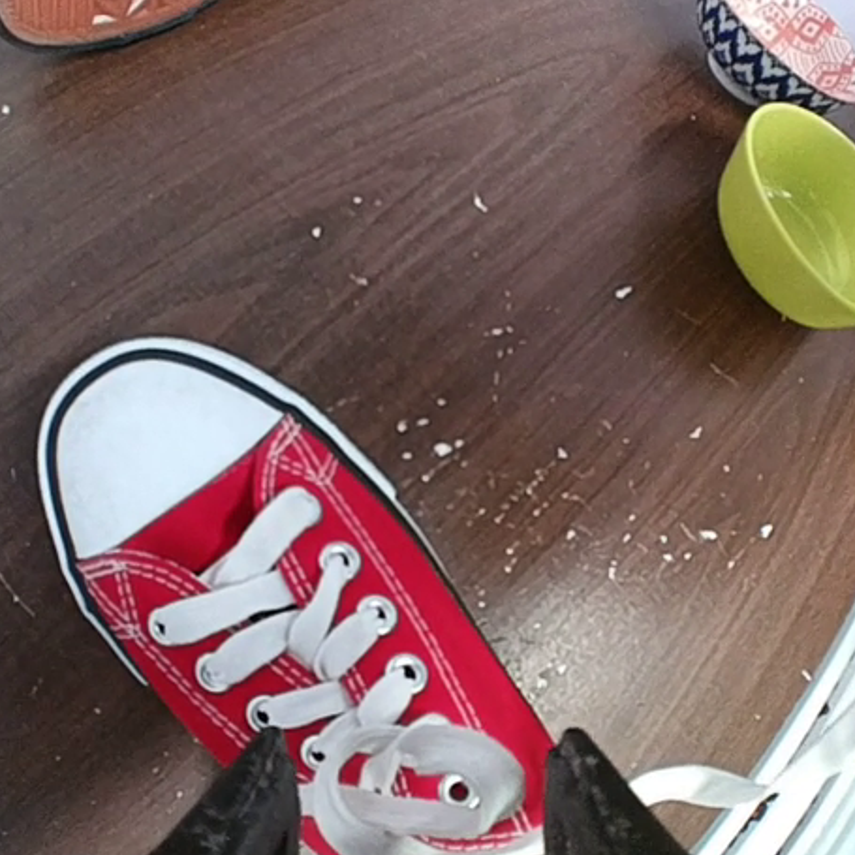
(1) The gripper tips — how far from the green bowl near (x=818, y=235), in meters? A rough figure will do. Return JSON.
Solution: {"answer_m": 0.31}
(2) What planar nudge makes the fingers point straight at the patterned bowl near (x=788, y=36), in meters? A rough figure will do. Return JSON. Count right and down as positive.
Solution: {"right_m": 0.23, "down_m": -0.19}
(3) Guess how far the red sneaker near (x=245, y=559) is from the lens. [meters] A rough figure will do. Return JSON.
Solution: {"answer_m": 0.15}
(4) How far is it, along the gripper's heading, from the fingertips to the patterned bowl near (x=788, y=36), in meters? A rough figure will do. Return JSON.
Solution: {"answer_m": 0.31}
